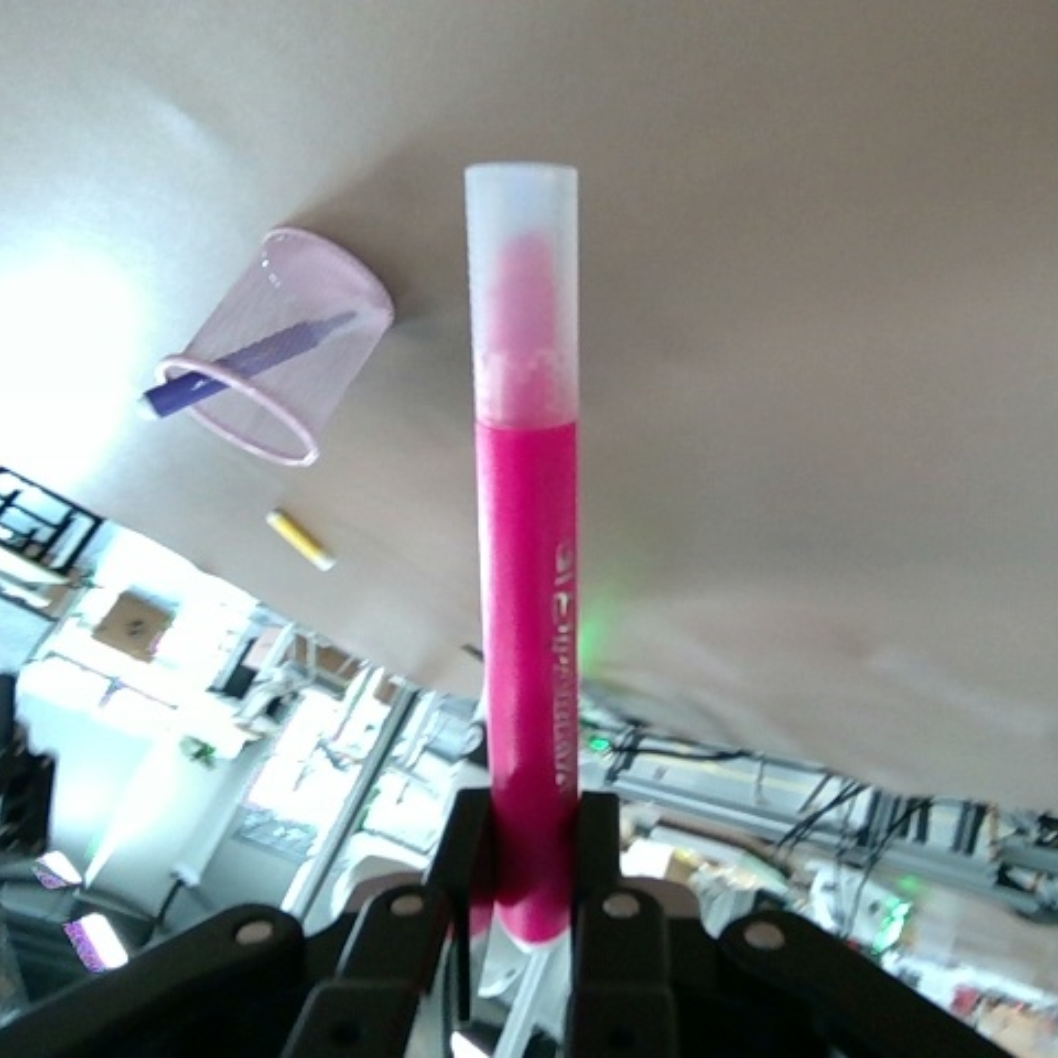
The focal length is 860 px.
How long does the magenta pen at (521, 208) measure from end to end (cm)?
12.2 centimeters.
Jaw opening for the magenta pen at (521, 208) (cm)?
1.4 centimeters.
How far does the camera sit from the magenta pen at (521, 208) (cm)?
11.1 centimeters.
